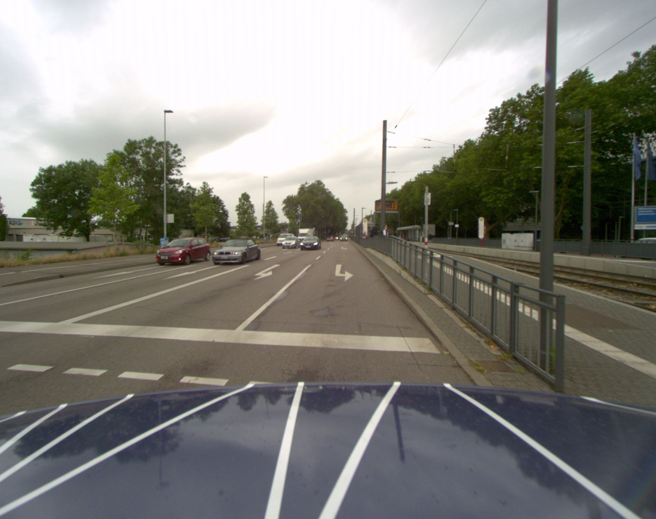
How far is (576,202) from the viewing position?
127 feet

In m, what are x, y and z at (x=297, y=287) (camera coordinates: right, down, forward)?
(-1.01, 0.87, 8.89)

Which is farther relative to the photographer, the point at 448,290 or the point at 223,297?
the point at 223,297

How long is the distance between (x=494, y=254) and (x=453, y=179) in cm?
4269

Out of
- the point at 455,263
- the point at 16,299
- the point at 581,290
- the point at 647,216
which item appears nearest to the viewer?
the point at 16,299

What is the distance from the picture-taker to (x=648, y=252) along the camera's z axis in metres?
15.5

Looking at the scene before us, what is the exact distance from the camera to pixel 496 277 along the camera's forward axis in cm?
928

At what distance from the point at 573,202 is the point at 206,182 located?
46.0 metres

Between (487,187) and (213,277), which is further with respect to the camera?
(487,187)

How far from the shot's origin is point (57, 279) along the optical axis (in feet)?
33.1

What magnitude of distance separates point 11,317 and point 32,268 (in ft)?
32.7

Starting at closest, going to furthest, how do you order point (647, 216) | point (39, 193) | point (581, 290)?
point (581, 290) → point (647, 216) → point (39, 193)

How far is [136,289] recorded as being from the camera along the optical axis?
8.65 meters

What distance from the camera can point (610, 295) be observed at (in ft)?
29.7

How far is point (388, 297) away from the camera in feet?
25.5

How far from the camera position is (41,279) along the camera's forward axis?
9.78 metres

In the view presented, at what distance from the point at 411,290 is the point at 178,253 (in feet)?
39.7

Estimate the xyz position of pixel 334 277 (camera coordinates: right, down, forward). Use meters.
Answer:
(0.19, 0.67, 11.29)

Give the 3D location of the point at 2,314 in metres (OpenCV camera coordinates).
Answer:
(-7.27, 1.24, 5.76)

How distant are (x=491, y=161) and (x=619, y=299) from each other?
3943 cm

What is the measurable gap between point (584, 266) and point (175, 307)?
59.3ft

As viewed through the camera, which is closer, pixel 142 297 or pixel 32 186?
pixel 142 297

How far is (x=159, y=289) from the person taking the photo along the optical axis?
8.75m
